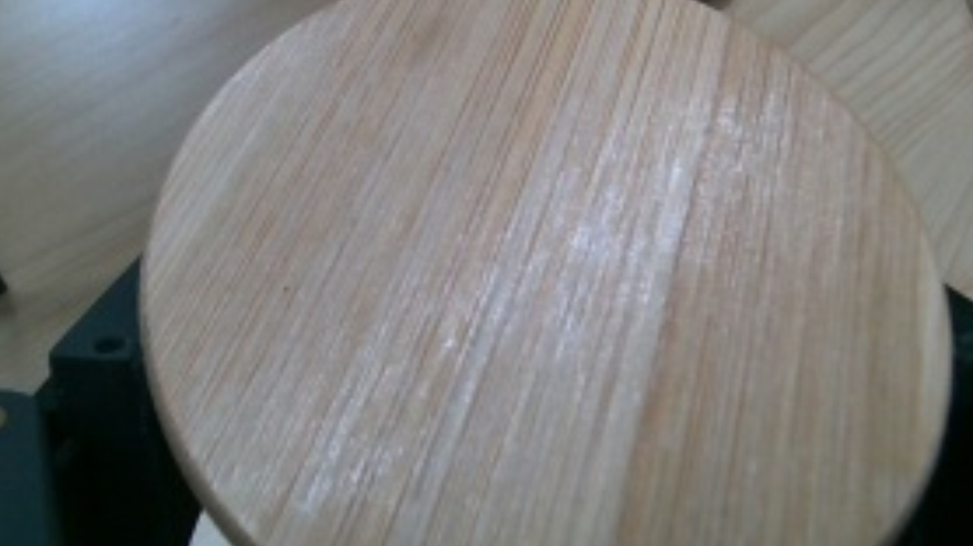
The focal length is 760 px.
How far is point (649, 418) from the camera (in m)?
0.066
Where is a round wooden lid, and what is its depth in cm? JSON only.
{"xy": [551, 299], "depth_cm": 7.2}
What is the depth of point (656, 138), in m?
0.083
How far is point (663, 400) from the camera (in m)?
0.066
